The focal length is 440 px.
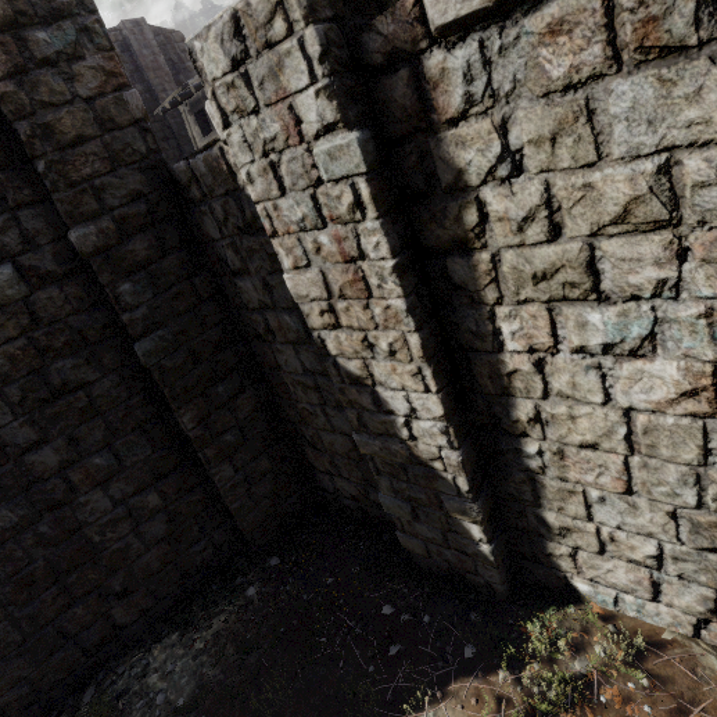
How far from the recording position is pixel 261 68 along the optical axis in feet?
10.4

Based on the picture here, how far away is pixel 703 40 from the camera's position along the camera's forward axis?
223 cm

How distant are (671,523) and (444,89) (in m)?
3.97

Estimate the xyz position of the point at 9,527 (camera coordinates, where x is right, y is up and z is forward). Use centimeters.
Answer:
(-409, -197, 512)

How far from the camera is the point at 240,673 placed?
5551 millimetres

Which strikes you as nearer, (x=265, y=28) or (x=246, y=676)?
(x=265, y=28)

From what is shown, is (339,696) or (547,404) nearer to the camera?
(547,404)

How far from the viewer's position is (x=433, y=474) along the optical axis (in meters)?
4.75

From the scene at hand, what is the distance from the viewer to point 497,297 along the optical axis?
364 centimetres

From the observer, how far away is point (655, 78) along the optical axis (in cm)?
240

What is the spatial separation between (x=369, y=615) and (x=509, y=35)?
6.10m

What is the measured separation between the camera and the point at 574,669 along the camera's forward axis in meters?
4.61

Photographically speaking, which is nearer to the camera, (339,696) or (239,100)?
(239,100)

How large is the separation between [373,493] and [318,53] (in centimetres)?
534

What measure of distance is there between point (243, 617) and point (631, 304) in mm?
6093

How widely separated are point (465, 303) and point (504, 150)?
4.11 ft

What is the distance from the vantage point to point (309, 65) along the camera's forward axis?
296 cm

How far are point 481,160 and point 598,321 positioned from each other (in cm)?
144

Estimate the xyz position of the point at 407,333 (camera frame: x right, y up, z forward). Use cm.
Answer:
(42, 22, 384)

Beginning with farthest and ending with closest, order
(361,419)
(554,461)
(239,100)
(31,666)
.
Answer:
(31,666), (361,419), (554,461), (239,100)

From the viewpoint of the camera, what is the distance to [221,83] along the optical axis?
3437 millimetres

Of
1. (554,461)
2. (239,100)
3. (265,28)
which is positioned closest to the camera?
(265,28)

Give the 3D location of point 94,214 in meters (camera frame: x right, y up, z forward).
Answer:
(-2.95, 1.62, 4.78)
